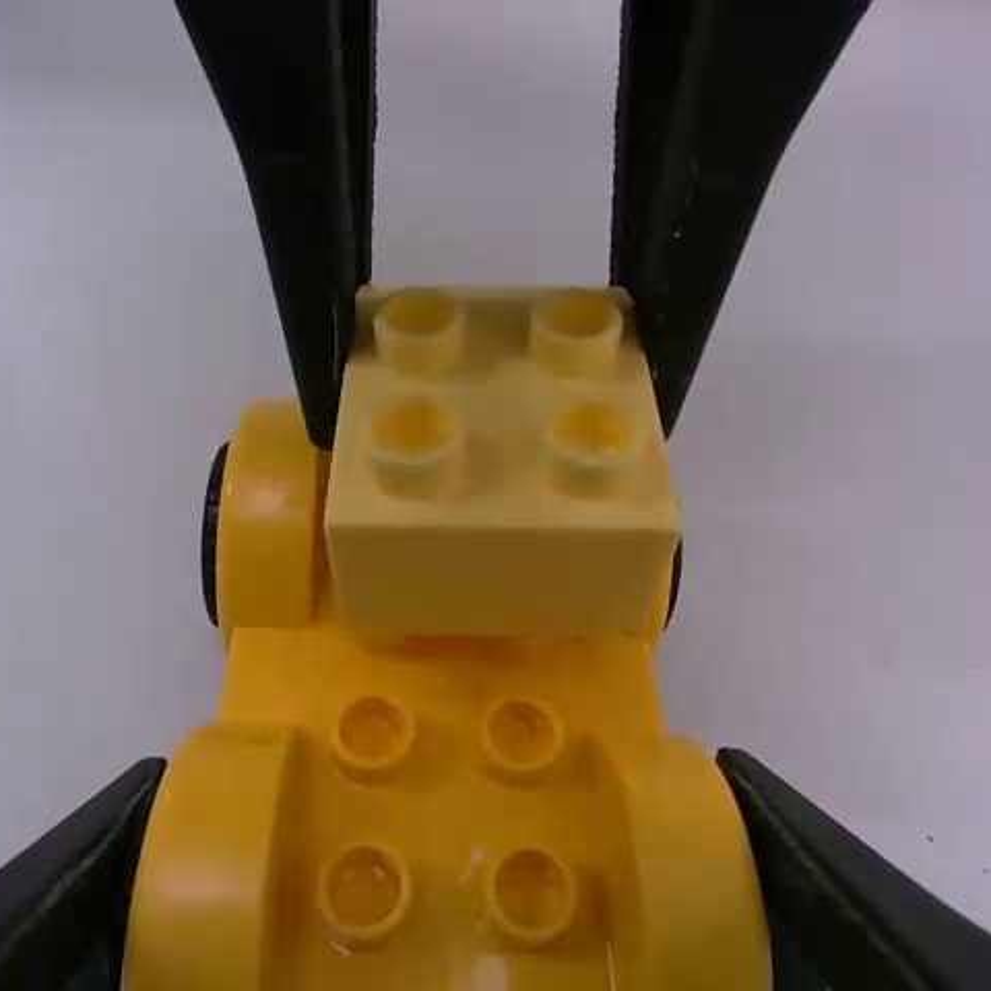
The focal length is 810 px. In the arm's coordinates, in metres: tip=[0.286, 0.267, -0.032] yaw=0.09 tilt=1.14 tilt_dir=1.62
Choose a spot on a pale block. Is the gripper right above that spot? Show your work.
Pale block: pixel (500, 527)
Spot straight below the gripper: (446, 801)
Gap right in the image ≈ 0.002 m
Gap up in the image ≈ 0.013 m
Image right, in the arm's axes = (cos(yaw), sin(yaw)) = (cos(0.09), sin(0.09)) = (0.996, 0.090)
Image up, in the arm's axes = (-sin(yaw), cos(yaw)) = (-0.090, 0.996)
Move = gap right × image right + gap up × image up = 0.002 × (0.996, 0.090) + 0.013 × (-0.090, 0.996) = (0.001, 0.013) m
Target = tip + move = (0.286, 0.267) + (0.001, 0.013) = (0.287, 0.280) m
Distance to move = √(0.001² + 0.013²) = 0.013 m
Lined up (within 0.02 m)? 0.013 < 0.02, so yes
